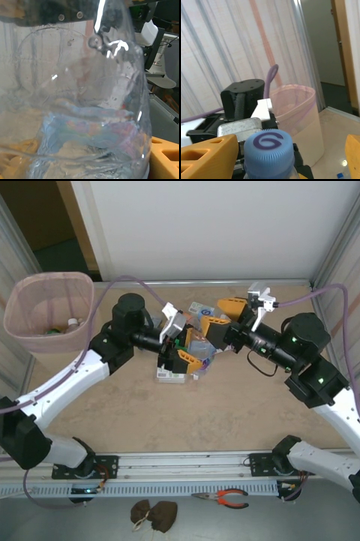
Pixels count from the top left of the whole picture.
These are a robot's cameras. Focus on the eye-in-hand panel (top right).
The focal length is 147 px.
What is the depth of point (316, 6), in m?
2.633
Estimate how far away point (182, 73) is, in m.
0.612
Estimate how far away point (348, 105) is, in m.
2.325
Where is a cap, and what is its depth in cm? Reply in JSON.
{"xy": [268, 143], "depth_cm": 9.2}
